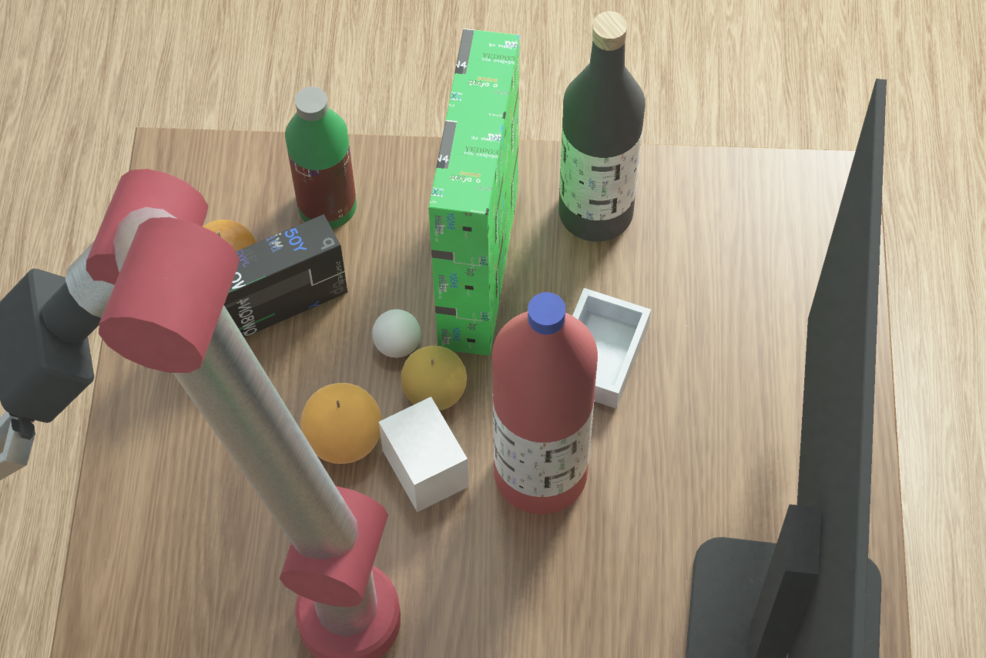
### I'd like the distance from the camera to the bottle at (601, 139).
1.76 m

### What distance is the box at (475, 190) from the camera at?
1.64 m

### I'd like the distance from the camera to the block at (424, 454).
1.73 m

### How much distance separates the camera from the spot at (905, 372)?
2.62 m

### Depth to the spot at (813, 559), please.
1.45 m

